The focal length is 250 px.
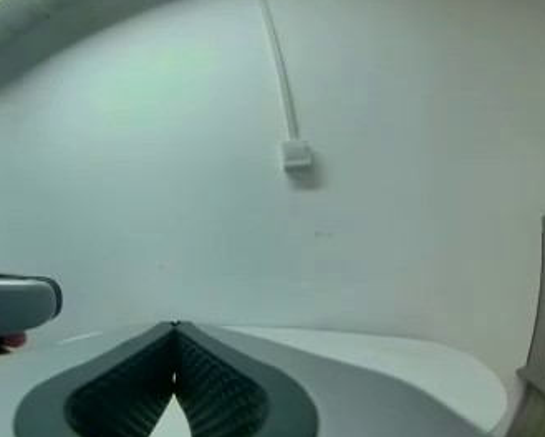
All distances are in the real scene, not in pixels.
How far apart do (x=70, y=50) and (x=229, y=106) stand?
1024 millimetres

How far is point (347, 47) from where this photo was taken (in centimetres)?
86.0

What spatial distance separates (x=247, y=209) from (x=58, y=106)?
1111 millimetres

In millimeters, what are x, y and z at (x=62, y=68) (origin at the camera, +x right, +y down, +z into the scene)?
(-1064, -829, 876)

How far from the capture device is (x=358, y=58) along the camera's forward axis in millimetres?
861

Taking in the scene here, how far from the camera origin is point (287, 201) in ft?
2.857

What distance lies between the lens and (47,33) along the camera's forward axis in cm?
87.7

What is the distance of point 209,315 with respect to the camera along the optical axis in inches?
34.52

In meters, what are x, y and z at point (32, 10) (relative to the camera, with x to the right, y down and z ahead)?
(-1.385, -1.364, 0.771)

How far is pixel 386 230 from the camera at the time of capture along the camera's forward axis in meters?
0.866

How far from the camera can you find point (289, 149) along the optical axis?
83.1 cm

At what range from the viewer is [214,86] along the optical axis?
0.869m

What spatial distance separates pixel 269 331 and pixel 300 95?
0.820 metres

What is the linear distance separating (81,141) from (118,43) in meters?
0.525
